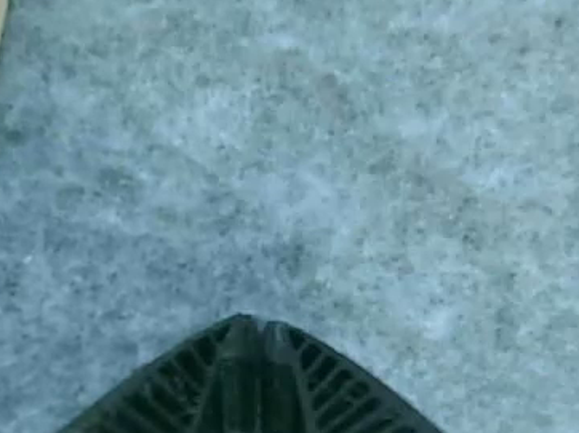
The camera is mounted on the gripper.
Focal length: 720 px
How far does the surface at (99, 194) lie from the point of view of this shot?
12.3 centimeters.
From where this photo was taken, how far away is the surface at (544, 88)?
12.3 centimeters.
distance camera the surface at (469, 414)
11.9 centimeters.
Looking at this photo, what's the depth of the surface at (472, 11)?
12.4 centimeters.
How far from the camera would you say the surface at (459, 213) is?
12.2 centimeters.
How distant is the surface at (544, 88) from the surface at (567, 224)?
2.4 centimeters.
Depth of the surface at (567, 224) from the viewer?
12.1 centimeters.
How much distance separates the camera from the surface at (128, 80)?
12.4 centimeters.
